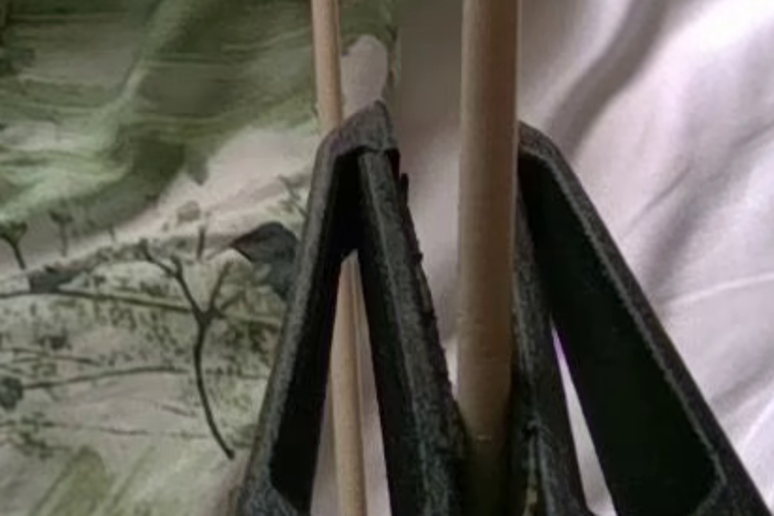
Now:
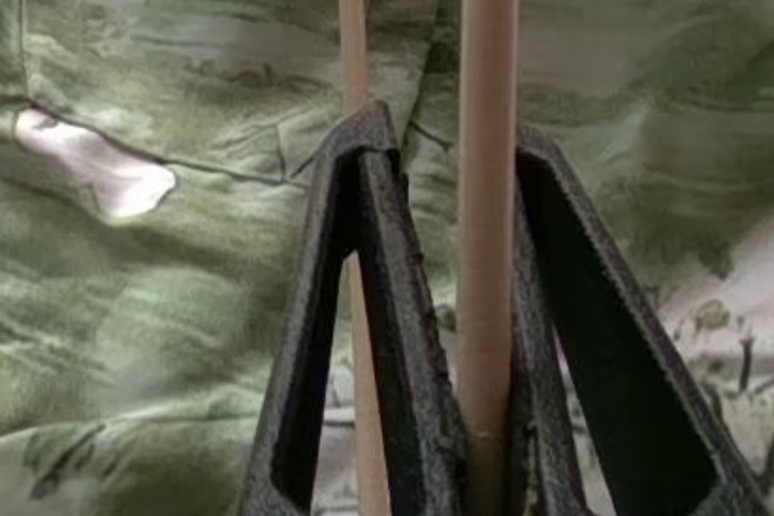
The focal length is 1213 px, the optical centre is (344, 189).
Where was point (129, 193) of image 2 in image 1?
out of view
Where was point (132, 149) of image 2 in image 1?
out of view
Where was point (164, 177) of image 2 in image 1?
out of view
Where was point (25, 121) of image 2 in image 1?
out of view
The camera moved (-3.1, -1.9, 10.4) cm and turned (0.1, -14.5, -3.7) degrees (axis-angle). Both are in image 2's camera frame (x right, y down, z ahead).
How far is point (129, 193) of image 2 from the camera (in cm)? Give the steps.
In image 1: out of view, so can't triangulate
Estimated depth ≈ 28.3 cm
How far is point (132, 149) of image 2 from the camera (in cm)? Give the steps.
In image 1: out of view, so can't triangulate
Estimated depth ≈ 29.3 cm
